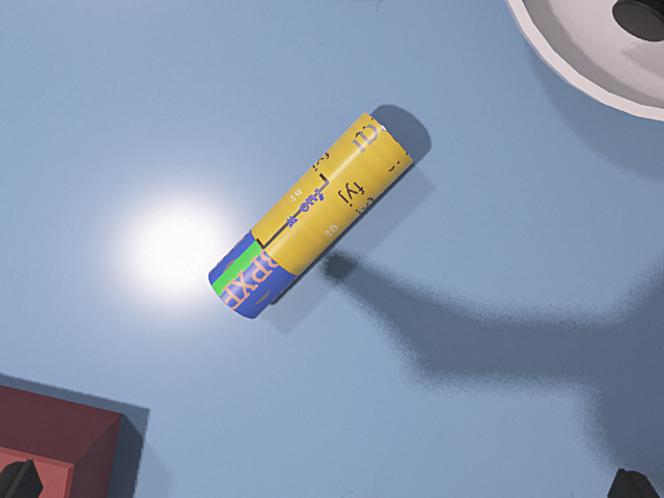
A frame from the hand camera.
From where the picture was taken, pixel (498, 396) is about 18.8 cm away.
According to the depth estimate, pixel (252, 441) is 19.4 cm from the camera.
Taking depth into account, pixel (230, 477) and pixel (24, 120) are 14.1 cm apart.
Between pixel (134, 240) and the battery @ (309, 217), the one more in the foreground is the battery @ (309, 217).
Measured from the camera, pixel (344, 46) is 17.2 cm away.
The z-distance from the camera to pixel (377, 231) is 18.1 cm.
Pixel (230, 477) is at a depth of 19.7 cm.
